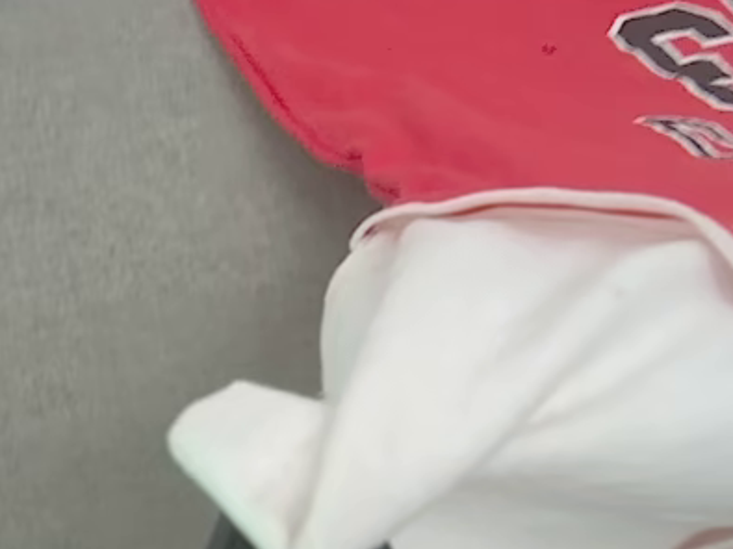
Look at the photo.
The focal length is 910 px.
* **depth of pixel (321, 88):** 313 millimetres
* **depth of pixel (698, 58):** 330 millimetres
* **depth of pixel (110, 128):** 315 millimetres
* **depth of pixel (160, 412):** 256 millimetres
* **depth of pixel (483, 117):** 304 millimetres
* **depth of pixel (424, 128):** 297 millimetres
